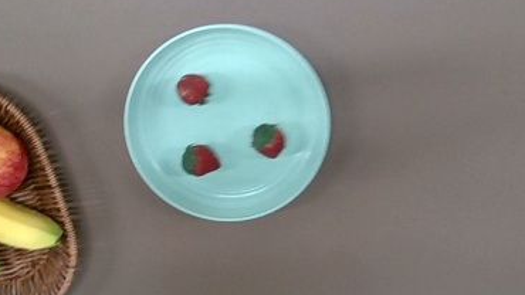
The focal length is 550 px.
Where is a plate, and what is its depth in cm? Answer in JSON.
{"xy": [264, 81], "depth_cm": 53.9}
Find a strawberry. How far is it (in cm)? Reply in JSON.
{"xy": [197, 162], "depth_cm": 53.7}
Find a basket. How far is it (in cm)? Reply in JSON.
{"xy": [30, 282], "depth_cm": 60.0}
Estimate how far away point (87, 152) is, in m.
0.57
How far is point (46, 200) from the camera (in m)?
0.57
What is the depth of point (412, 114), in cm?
54.3
